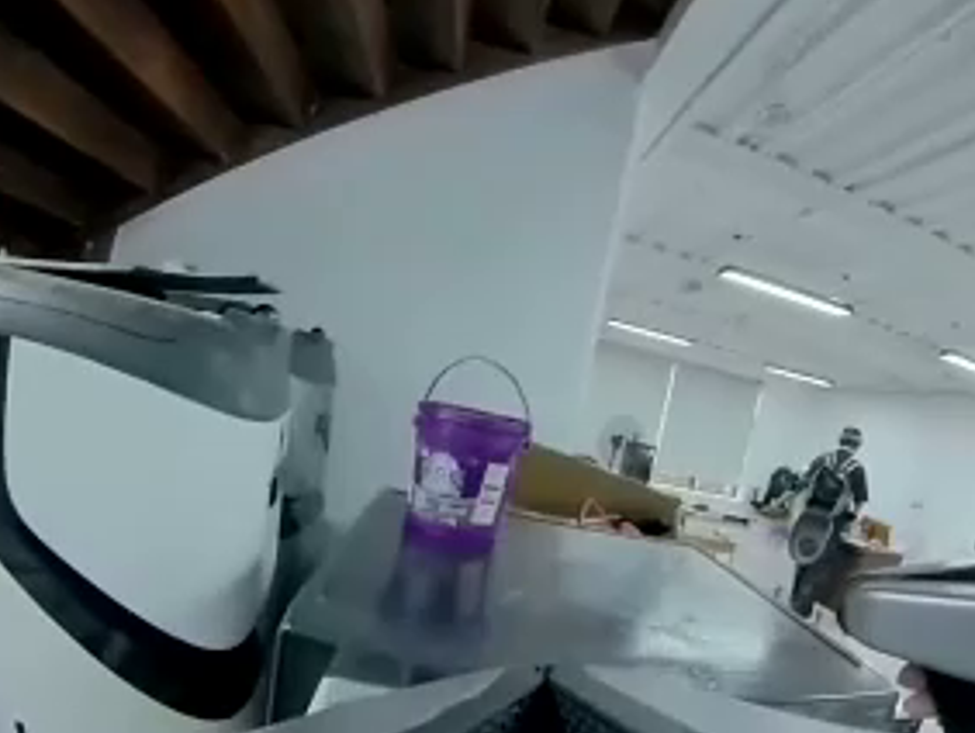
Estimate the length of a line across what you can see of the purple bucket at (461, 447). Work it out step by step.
Real size ≈ 12.7 cm
Opposite edges: (417, 438), (509, 469)
Apparent size = sqrt((509 - 417)^2 + (469 - 438)^2) = 97 px
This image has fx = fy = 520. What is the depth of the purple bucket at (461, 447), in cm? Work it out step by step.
Distance = focal length * real size / apparent size = 520 * 12.7 / 97 = 68.1 cm
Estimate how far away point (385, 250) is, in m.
1.681
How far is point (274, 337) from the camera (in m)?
0.696
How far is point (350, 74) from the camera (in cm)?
144.6
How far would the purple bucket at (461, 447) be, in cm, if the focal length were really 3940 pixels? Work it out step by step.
Distance = focal length * real size / apparent size = 3940 * 12.7 / 97 = 515.9 cm
